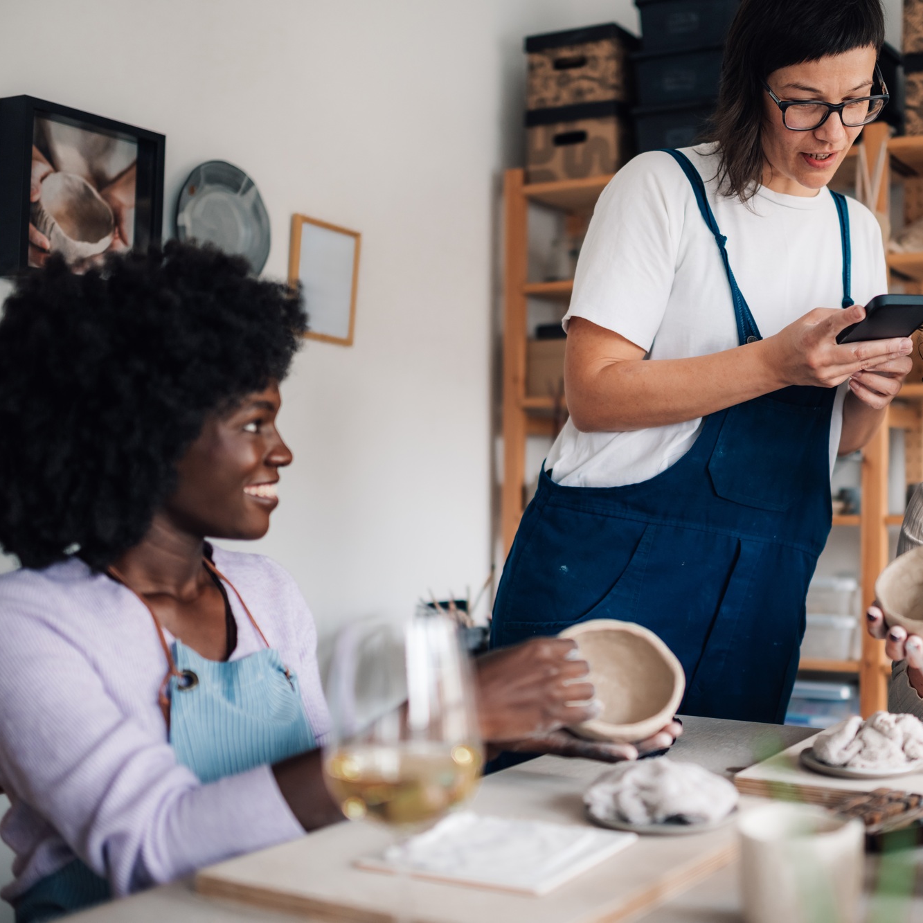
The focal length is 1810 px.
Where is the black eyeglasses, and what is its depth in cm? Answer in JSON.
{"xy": [822, 110], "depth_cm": 212.7}
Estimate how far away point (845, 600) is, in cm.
363.0
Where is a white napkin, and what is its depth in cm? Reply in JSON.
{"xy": [501, 852], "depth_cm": 142.6}
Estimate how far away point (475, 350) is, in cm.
390.0
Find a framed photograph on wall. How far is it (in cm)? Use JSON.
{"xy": [72, 186], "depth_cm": 274.7}
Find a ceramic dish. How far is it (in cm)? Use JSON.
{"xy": [662, 826], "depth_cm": 148.6}
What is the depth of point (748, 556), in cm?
217.9
